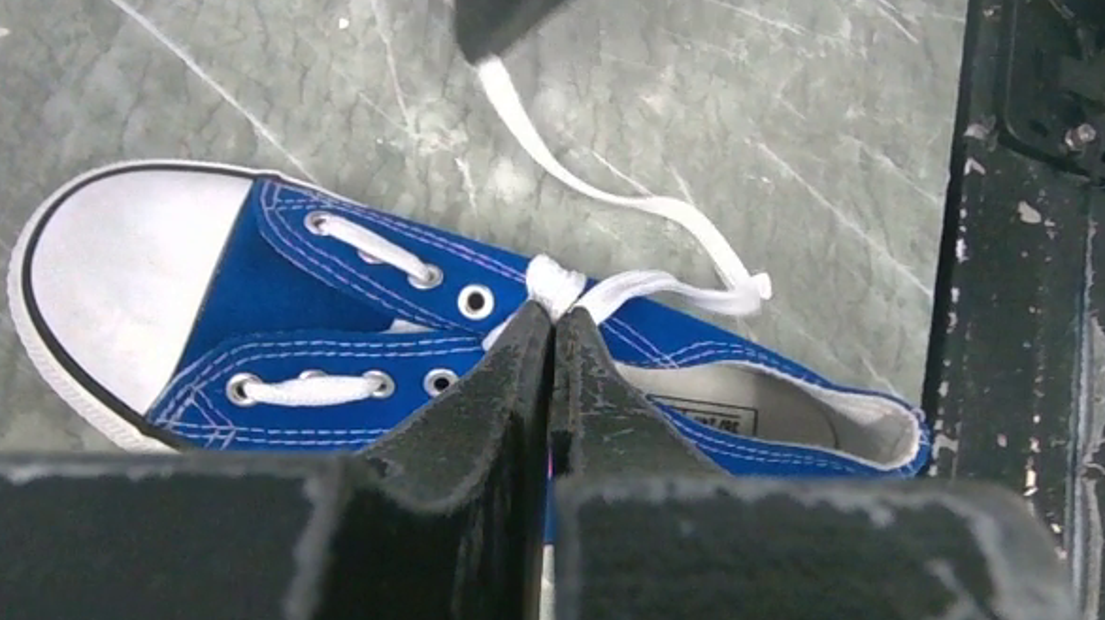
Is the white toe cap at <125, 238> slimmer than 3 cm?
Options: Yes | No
No
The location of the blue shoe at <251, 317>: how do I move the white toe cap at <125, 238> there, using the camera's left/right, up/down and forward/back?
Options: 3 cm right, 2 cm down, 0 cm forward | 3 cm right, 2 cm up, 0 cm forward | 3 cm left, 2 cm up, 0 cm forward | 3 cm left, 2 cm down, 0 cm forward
3 cm right, 2 cm down, 0 cm forward
